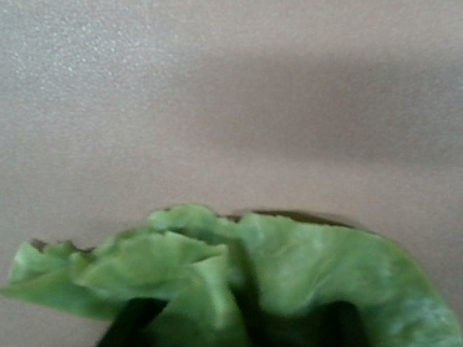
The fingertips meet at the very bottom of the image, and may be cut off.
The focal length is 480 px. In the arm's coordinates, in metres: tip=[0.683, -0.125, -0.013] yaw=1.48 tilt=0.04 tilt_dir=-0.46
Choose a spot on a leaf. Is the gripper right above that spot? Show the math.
Leaf: pixel (293, 269)
Where the gripper would land: (241, 339)
Gap right in the image ≈ 0.018 m
Gap up in the image ≈ 0.033 m
Image right, in the arm's axes = (cos(yaw), sin(yaw)) = (cos(1.48), sin(1.48)) = (0.091, 0.996)
Image up, in the arm's axes = (-sin(yaw), cos(yaw)) = (-0.996, 0.091)
Move = gap right × image right + gap up × image up = 0.018 × (0.091, 0.996) + 0.033 × (-0.996, 0.091) = (-0.031, 0.021) m
Goal = tip + move = (0.683, -0.125) + (-0.031, 0.021) = (0.652, -0.104) m
Length of the move = √((-0.031)² + 0.021²) = 0.037 m
Lined up (within 0.02 m)? 0.037 ≥ 0.02, so no
